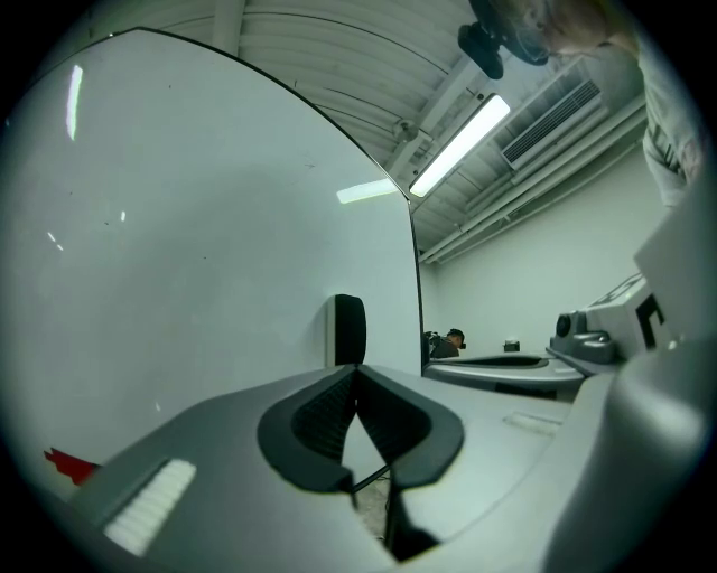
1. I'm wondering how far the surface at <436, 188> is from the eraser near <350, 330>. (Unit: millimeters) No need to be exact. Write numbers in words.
one thousand nine hundred fifty-seven millimetres
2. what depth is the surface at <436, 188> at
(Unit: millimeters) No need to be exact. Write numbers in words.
one thousand five hundred eighty-eight millimetres
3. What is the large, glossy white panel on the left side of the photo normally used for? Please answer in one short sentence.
It is normally used for writing and drawing with erasable markers.
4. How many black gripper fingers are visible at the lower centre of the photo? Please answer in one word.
Two
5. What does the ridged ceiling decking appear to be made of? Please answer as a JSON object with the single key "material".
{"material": "metal"}
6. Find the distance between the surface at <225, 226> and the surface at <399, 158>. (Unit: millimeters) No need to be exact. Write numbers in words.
one thousand five hundred fourteen millimetres
